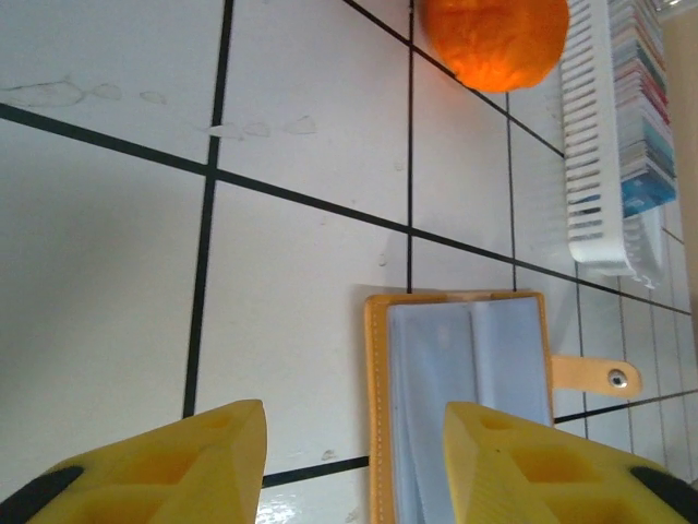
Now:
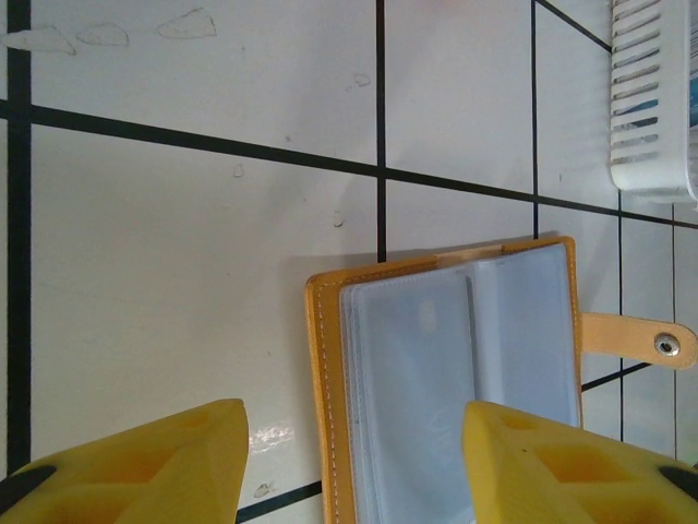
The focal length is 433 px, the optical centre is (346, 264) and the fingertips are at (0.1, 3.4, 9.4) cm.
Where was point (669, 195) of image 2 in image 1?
[613, 268]
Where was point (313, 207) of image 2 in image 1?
[367, 251]
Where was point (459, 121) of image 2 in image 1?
[460, 200]
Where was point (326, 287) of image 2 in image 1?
[379, 304]
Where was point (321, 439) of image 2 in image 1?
[371, 417]
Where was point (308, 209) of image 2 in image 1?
[364, 251]
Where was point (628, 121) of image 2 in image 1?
[580, 209]
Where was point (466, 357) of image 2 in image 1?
[469, 372]
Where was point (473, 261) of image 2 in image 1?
[472, 301]
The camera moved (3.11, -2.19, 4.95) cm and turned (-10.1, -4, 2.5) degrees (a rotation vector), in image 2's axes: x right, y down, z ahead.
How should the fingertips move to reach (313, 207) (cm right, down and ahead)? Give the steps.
In image 1: (367, 251)
Lens distortion: small
With the camera's turn undone = (367, 251) rotated by (10.1, 4, -2.5) degrees = (396, 171)
Disparity in x = 396 - 313 = 83 px
Pixels from centre = 396 - 346 = 50 px
Depth = (focal length · move right - pixels from centre · move ahead) / disparity = (433 · 3.11 - 50 · 4.95) / 83 = (1346.63 - 247.5) / 83 = 1099.13 / 83 = 13.2 cm
Right of the camera = (x - centre x) · depth / focal length = (313 - 346) · 13.2 / 433 = -1.0 cm
Down from the camera = (y - centre y) · depth / focal length = (207 - 264) · 13.2 / 433 = -1.7 cm
From the fingertips = (right, down, depth) - fingertips = (-1.0, -1.7, 13.2) - (0.1, 3.4, 9.4) = (-1.1, -5.1, 3.8) cm
Would closing now pinch that exact spot? no
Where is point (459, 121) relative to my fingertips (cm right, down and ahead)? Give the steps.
In image 1: (460, 200)
Lens distortion: small
With the camera's turn undone = (460, 200) rotated by (10.1, 4, -2.5) degrees = (494, 111)
Disparity in x = 494 - 459 = 35 px
Pixels from centre = 494 - 346 = 148 px
Depth = (focal length · move right - pixels from centre · move ahead) / disparity = (433 · 3.11 - 148 · 4.95) / 35 = (1346.63 - 732.6) / 35 = 614.03 / 35 = 17.5 cm
Right of the camera = (x - centre x) · depth / focal length = (459 - 346) · 17.5 / 433 = 4.6 cm
Down from the camera = (y - centre y) · depth / focal length = (121 - 264) · 17.5 / 433 = -5.8 cm
From the fingertips = (right, down, depth) - fingertips = (4.6, -5.8, 17.5) - (0.1, 3.4, 9.4) = (4.5, -9.2, 8.1) cm
Would closing now pinch that exact spot? no
